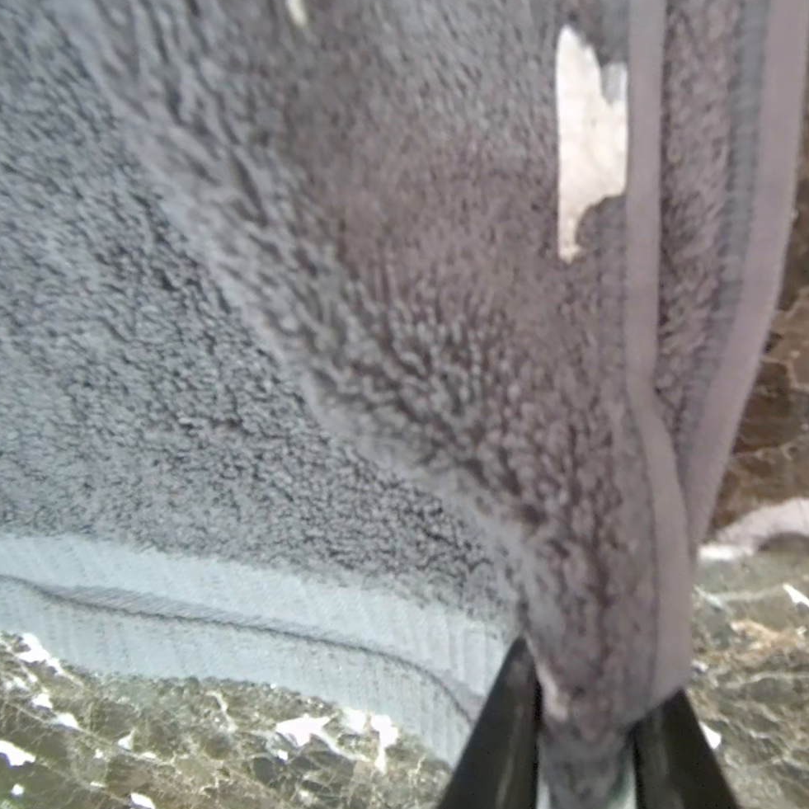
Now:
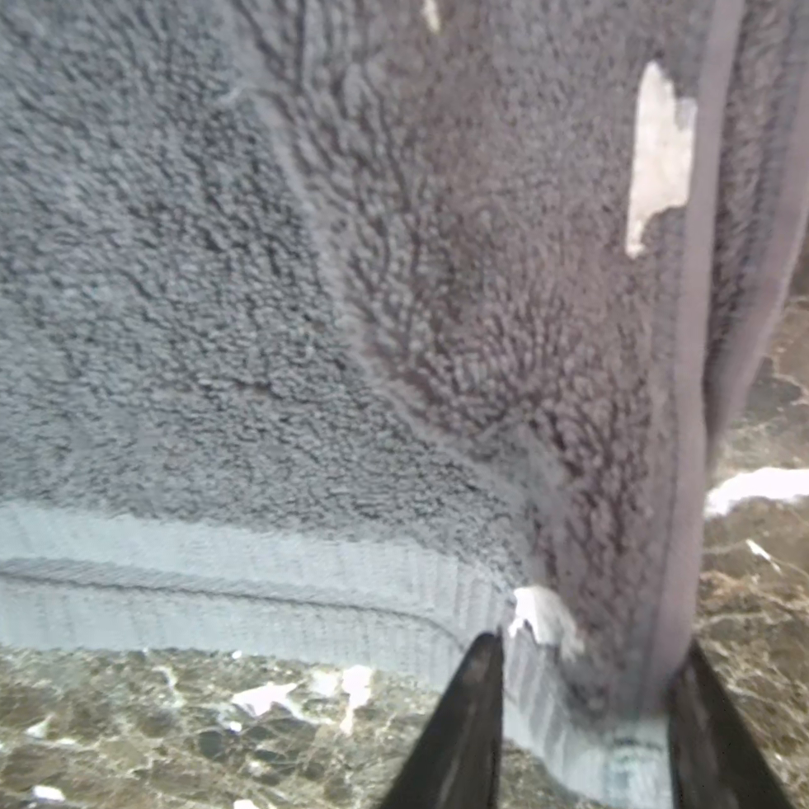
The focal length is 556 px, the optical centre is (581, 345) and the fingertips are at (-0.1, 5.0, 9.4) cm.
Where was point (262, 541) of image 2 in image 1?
[268, 578]
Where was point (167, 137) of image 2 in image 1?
[116, 182]
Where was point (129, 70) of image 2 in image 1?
[78, 122]
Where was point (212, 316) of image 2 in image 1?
[178, 355]
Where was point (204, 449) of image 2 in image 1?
[195, 487]
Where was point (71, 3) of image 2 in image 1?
[24, 66]
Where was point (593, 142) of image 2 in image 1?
[510, 129]
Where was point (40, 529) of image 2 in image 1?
[92, 561]
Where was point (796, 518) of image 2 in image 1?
out of view
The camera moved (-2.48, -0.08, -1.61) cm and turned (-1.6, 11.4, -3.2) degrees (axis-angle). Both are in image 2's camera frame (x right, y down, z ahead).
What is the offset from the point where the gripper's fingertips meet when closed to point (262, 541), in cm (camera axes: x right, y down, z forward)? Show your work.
Match in image 1: (268, 578)
Lens distortion: small
With the camera's turn undone = (268, 578) rotated by (1.6, -11.4, 3.2) degrees = (92, 570)
Parallax in x = 92 − 262 = -170 px
Pixels from centre = 92 − 581 = -489 px
Depth = (focal length × move right − pixels from centre × move ahead) ÷ parallax = (556 × (-2.48) − (-489) × (-1.61)) ÷ (-170) = (-1378.88 − 787.29) ÷ (-170) = -2166.17 ÷ (-170) = 12.7 cm
Right of the camera ≈ -7.3 cm
Down from the camera ≈ 4.2 cm
Offset = (right, down, depth) − fingertips = (-7.3, 4.2, 12.7) − (-0.1, 5.0, 9.4) = (-7.2, -0.8, 3.3) cm
Would the fingertips close on that exact spot? no
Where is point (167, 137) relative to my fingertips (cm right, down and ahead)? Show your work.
Match in image 1: (116, 182)
Lens distortion: small
With the camera's turn undone = (116, 182) rotated by (1.6, -11.4, 3.2) degrees = (-106, 90)
Parallax in x = -106 − 167 = -273 px
Pixels from centre = -106 − 581 = -687 px
Depth = (focal length × move right − pixels from centre × move ahead) ÷ parallax = (556 × (-2.48) − (-687) × (-1.61)) ÷ (-273) = (-1378.88 − 1106.07) ÷ (-273) = -2484.95 ÷ (-273) = 9.1 cm
Right of the camera ≈ -6.8 cm
Down from the camera ≈ -3.2 cm
Offset = (right, down, depth) − fingertips = (-6.8, -3.2, 9.1) − (-0.1, 5.0, 9.4) = (-6.7, -8.2, -0.3) cm
Would the fingertips close on that exact spot? no
